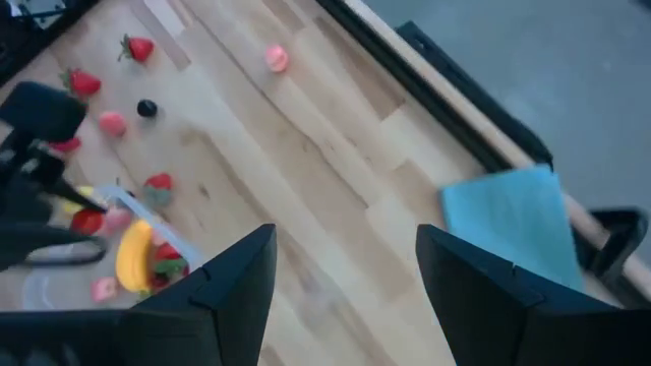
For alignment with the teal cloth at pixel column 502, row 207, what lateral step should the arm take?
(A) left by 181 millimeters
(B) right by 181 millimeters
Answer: (B)
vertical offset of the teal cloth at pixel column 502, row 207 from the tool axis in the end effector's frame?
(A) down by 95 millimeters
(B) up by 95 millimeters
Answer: (A)
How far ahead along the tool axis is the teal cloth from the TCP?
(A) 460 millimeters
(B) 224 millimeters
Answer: (B)
